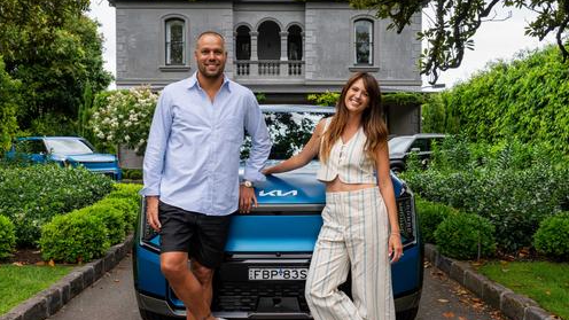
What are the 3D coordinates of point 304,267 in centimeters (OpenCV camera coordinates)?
(12, 65, 349)

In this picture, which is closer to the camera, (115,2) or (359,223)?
(359,223)

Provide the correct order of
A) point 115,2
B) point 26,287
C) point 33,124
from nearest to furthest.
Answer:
point 26,287 → point 115,2 → point 33,124

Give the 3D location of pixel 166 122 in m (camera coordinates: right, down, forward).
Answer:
(-0.67, -0.22, 3.28)

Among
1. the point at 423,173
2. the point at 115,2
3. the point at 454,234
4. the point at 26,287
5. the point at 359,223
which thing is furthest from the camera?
the point at 115,2

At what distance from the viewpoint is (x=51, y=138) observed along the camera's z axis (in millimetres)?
17285

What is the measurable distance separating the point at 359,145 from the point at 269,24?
23.9 m

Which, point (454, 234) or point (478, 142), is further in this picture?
point (478, 142)

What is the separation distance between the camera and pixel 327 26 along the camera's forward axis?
24084mm

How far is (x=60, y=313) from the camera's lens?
4.88 m

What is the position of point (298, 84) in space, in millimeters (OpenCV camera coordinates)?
(602, -3182, 24142)

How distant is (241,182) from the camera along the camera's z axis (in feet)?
11.9

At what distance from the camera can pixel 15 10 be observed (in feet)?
30.2

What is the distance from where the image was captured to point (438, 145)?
1570cm

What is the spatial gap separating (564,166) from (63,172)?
858cm

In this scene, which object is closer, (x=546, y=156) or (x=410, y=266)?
(x=410, y=266)

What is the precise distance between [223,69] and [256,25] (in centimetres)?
2196

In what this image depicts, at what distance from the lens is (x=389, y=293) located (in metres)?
3.30

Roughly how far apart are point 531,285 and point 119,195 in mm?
6245

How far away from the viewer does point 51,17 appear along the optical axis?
9.42 meters

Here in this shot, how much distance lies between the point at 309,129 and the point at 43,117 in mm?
28892

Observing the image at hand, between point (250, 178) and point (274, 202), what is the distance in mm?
229

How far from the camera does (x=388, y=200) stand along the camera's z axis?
329 cm
